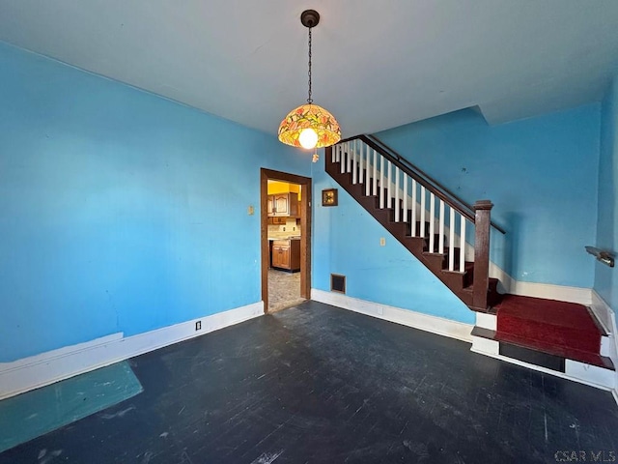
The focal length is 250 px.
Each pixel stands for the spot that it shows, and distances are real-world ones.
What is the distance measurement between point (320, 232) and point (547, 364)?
3118 mm

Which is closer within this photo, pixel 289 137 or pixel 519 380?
pixel 289 137

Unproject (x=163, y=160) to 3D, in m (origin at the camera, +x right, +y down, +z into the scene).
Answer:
(-1.55, -0.76, 2.66)

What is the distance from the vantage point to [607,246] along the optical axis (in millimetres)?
2268

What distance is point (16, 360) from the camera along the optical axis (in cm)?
192

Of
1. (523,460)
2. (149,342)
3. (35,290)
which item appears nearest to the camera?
(523,460)

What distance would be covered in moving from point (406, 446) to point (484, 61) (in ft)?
9.26

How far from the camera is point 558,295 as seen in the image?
298cm

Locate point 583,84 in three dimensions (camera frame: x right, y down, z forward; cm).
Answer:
(257, -138, 234)

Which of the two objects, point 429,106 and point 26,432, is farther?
point 429,106

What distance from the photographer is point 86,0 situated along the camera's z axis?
1472 millimetres

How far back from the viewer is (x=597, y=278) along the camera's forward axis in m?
2.65

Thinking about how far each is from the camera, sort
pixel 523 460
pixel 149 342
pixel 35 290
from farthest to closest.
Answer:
pixel 149 342 → pixel 35 290 → pixel 523 460

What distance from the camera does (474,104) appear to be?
9.01 feet

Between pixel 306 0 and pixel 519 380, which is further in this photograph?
pixel 519 380

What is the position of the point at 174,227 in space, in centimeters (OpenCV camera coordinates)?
(-149, -5, 276)

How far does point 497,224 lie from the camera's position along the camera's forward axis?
3334mm

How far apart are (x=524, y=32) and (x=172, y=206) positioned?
3316mm

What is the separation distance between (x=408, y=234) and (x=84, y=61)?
3.76 metres

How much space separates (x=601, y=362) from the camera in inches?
81.8

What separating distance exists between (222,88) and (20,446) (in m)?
2.96

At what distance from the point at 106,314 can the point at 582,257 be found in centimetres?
506

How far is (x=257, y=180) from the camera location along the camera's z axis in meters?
3.55
